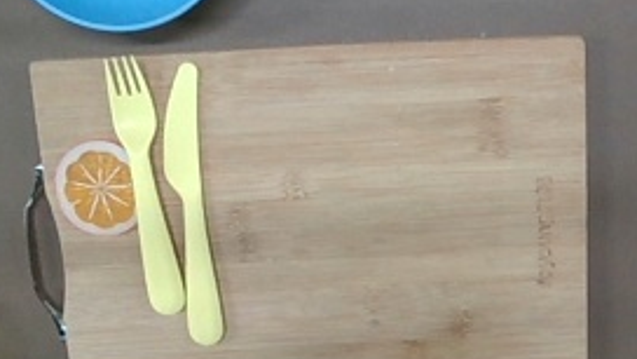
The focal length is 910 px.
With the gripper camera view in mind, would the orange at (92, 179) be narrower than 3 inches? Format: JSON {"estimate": true}
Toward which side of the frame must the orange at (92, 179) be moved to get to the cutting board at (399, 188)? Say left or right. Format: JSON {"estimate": "right"}
